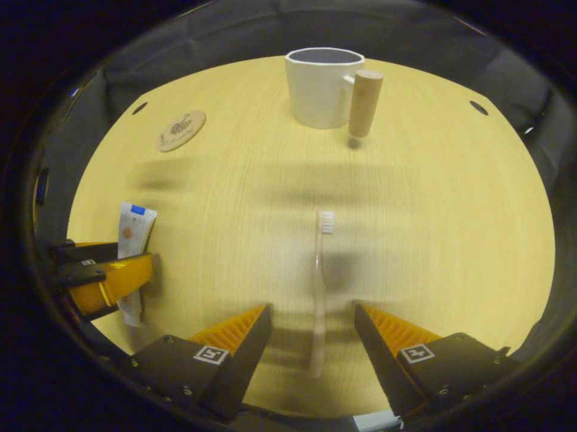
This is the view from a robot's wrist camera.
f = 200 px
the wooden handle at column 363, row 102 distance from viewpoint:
0.126 meters
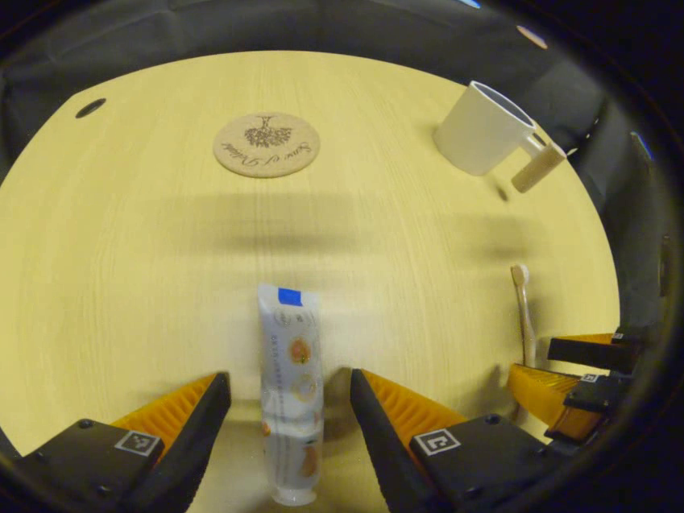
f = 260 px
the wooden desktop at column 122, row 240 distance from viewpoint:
0.146 meters
